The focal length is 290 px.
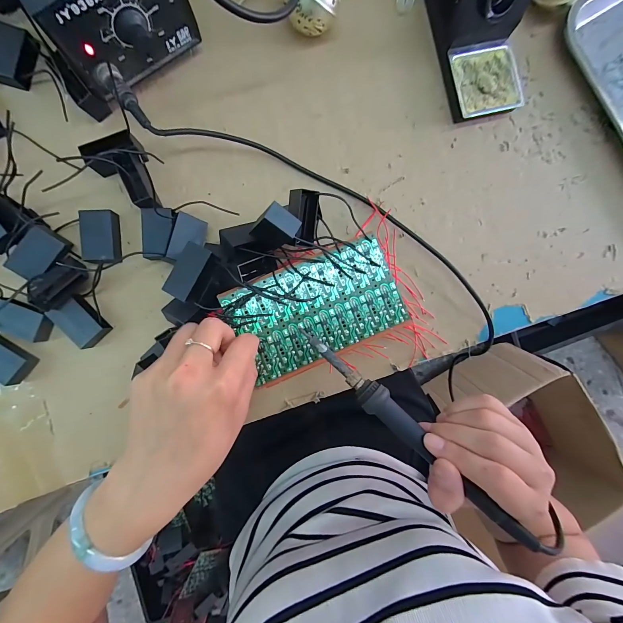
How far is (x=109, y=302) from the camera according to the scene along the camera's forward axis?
0.976ft

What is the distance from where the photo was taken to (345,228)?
1.041 feet

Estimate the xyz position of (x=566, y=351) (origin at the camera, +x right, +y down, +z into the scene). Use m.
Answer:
(0.986, 0.156, 1.137)

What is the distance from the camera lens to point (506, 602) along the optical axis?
0.198m

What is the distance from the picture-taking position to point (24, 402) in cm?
28.8

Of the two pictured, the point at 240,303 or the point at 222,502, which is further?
the point at 222,502

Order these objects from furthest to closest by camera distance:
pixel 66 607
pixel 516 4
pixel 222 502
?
1. pixel 222 502
2. pixel 516 4
3. pixel 66 607

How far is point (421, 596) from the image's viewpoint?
0.197 meters

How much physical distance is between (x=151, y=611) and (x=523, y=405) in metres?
1.214

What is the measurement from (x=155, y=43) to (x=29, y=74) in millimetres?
132

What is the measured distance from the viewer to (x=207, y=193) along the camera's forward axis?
1.004ft

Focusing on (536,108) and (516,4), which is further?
(536,108)

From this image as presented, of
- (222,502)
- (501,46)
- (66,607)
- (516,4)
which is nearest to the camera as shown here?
(66,607)

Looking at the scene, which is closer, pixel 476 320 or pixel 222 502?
pixel 476 320

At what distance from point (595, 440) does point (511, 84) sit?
3.136 feet

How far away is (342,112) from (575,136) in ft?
0.873

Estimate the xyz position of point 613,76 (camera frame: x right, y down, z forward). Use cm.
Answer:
(34.2, -26.6, 33.2)

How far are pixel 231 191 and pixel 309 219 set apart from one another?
0.106m

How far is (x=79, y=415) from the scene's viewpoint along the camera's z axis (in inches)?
11.74

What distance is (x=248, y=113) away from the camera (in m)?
0.309

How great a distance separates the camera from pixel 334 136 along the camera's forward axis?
1.037 ft

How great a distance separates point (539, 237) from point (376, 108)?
9.14 inches

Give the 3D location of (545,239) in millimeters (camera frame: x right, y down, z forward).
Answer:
(264, -81, 331)
